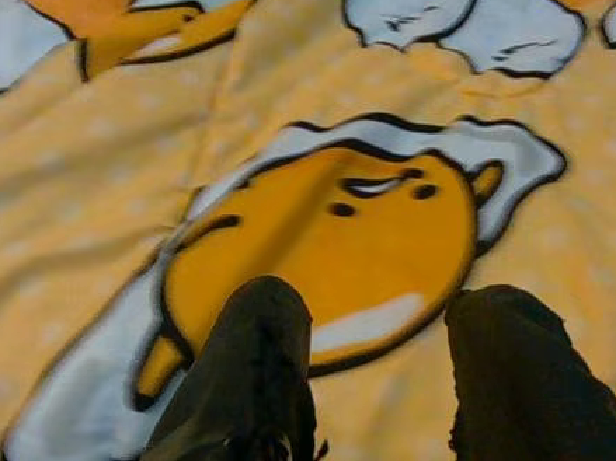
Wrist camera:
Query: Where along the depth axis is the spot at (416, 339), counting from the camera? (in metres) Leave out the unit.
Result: 0.204
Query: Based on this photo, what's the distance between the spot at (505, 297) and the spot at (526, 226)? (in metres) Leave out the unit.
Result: 0.160
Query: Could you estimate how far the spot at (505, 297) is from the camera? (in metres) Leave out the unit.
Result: 0.090
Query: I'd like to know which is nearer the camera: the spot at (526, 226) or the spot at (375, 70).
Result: spot at (526, 226)
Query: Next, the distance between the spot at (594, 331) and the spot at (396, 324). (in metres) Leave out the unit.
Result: 0.072
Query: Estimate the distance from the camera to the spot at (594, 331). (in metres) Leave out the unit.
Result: 0.201
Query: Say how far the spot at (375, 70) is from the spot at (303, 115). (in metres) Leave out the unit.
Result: 0.064
